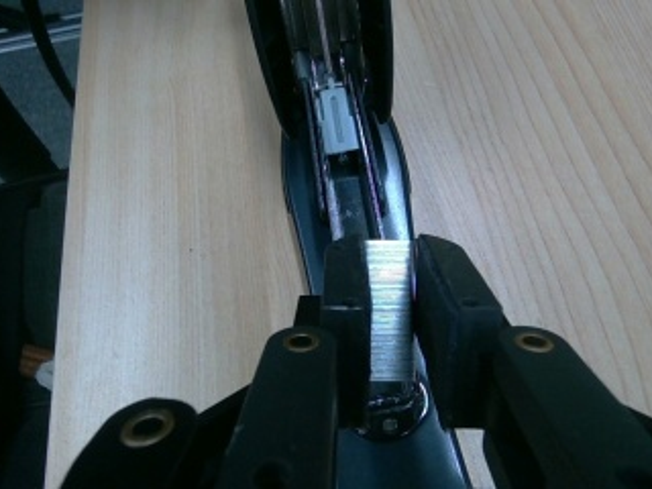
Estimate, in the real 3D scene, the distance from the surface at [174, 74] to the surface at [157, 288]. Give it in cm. 12 centimeters
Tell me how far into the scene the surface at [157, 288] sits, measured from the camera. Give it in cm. 19 centimeters
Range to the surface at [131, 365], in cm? 18 centimeters
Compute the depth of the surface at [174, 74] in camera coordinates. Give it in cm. 24 centimeters
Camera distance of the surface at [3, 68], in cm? 116 centimeters
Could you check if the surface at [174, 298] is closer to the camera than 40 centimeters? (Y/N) Y
